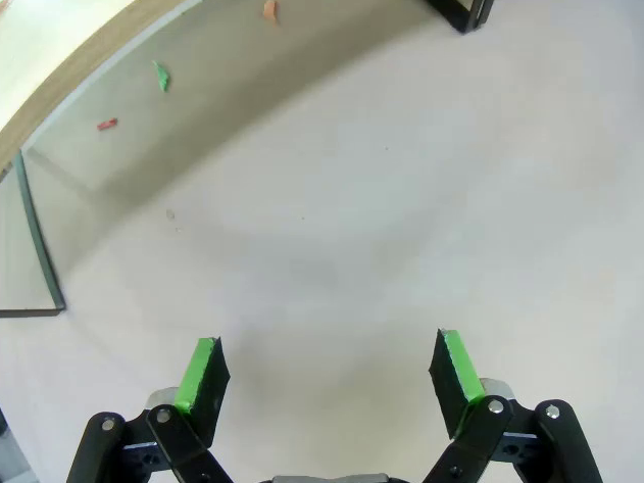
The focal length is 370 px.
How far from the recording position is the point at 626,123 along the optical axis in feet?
0.722

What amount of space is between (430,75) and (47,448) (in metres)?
0.482

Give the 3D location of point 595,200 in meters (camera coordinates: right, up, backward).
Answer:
(0.202, 0.031, -0.220)

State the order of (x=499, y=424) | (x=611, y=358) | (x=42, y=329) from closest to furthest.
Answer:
1. (x=499, y=424)
2. (x=611, y=358)
3. (x=42, y=329)

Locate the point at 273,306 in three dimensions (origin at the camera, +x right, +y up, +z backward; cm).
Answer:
(-3.2, -4.3, -24.1)

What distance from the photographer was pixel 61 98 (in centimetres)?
10.6

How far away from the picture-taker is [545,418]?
79 mm

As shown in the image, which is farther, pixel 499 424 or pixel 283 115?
pixel 283 115

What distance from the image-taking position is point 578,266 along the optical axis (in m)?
0.219

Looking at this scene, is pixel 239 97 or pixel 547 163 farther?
pixel 239 97

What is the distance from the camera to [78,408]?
25.3cm

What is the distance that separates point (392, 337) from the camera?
23.0cm

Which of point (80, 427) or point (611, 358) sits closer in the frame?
point (611, 358)

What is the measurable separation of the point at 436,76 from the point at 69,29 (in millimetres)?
230

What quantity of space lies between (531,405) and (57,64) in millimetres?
322

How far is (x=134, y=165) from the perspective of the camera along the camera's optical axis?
262 millimetres

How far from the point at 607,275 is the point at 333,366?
0.695 ft

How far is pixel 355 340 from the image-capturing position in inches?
9.17

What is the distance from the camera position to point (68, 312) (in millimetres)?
260

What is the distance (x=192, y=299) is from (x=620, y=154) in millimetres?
346

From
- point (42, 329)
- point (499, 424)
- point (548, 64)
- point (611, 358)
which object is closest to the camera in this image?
point (499, 424)

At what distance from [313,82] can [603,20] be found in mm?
287

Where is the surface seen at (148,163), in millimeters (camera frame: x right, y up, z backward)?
(-134, 60, -260)
